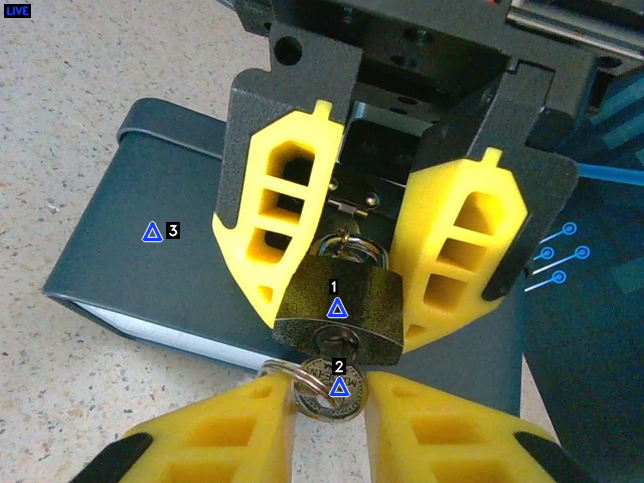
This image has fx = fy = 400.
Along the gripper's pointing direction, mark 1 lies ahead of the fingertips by 1cm.
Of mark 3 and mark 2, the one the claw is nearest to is mark 2.
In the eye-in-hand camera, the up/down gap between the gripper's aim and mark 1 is 2cm up.
